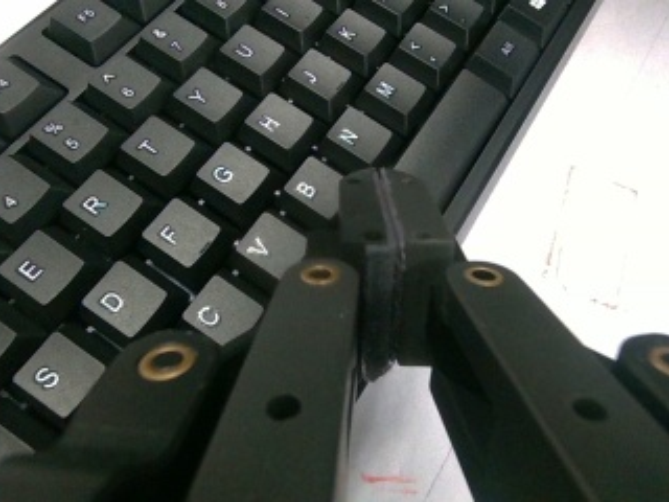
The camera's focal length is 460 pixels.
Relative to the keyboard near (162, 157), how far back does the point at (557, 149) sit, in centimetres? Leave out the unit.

3.6

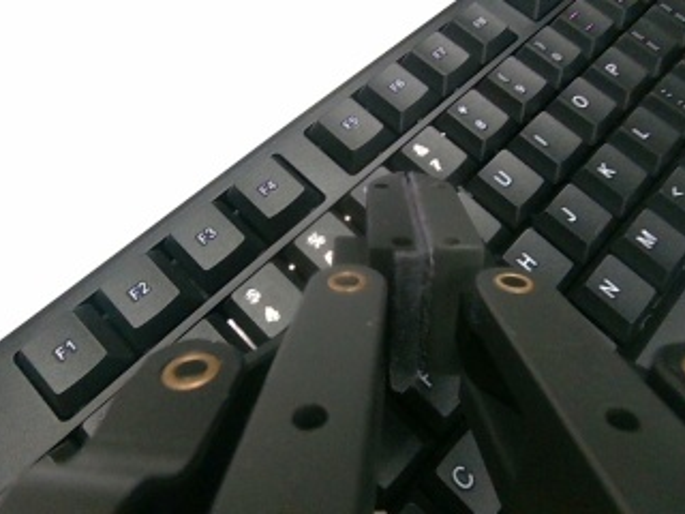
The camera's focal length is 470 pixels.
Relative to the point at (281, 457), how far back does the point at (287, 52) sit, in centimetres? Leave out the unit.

11.7

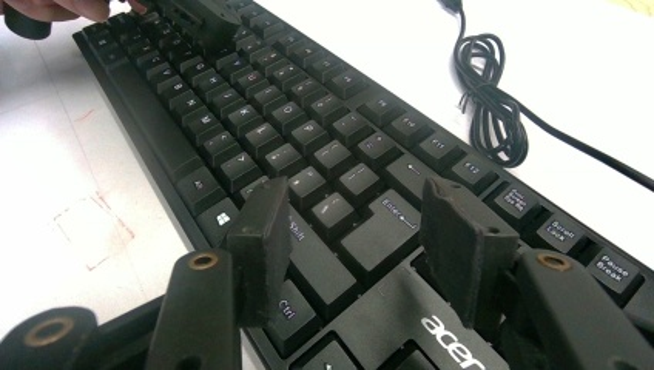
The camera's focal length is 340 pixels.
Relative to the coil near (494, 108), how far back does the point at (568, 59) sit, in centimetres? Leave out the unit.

4.8

